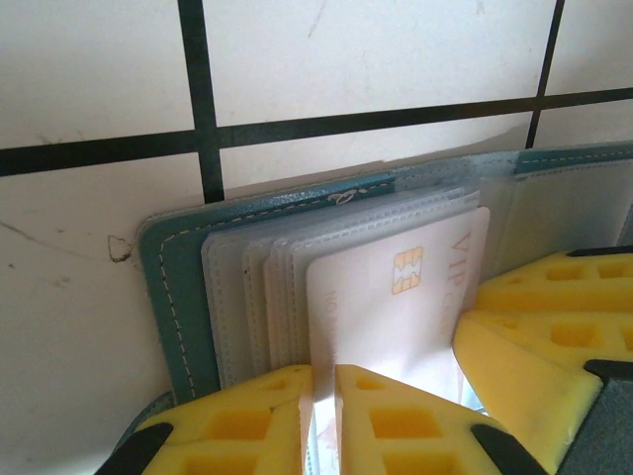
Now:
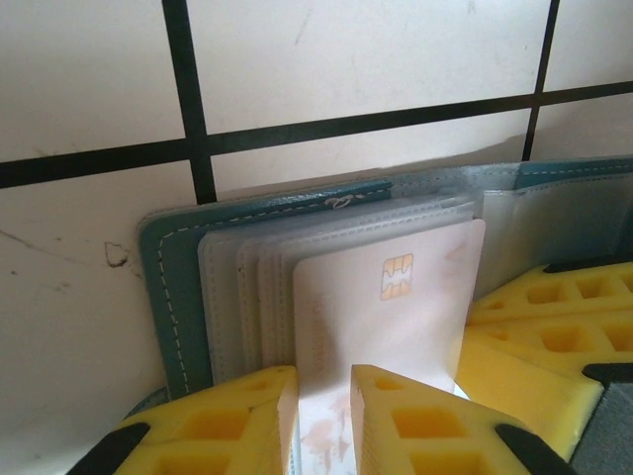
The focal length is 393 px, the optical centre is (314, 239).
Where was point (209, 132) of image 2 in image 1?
[219, 124]
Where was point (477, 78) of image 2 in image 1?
[483, 79]
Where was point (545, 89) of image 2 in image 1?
[547, 93]
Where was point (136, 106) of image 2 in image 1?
[145, 95]
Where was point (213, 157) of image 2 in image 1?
[221, 151]
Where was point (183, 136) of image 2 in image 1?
[192, 127]
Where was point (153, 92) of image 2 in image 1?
[163, 81]
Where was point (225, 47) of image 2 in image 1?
[237, 38]
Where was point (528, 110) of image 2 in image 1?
[530, 112]
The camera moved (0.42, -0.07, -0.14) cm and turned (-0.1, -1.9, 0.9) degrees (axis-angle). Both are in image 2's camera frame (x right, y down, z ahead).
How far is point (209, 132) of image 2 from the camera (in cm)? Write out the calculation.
Same point in image 1: (219, 124)
Lens distortion: small
With the camera's turn undone = (219, 124) rotated by (0.1, 1.9, -0.9) degrees = (231, 126)
Shift in x = 231 − 209 = 22 px
Pixels from centre = 231 − 314 = -83 px
Depth = (focal length × move right − pixels from centre × move ahead) / shift = (393 × 0.42 − (-83) × (-0.14)) / 22 = (165.06 − 11.62) / 22 = 153.44 / 22 = 7.0 cm
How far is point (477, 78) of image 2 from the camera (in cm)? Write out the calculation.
Same point in image 1: (483, 79)
Lens distortion: small
With the camera's turn undone = (483, 79) rotated by (0.1, 1.9, -0.9) degrees = (496, 73)
Shift in x = 496 − 477 = 19 px
Pixels from centre = 496 − 314 = 182 px
Depth = (focal length × move right − pixels from centre × move ahead) / shift = (393 × 0.42 − 182 × (-0.14)) / 19 = (165.06 − (-25.48)) / 19 = 190.54 / 19 = 10.0 cm
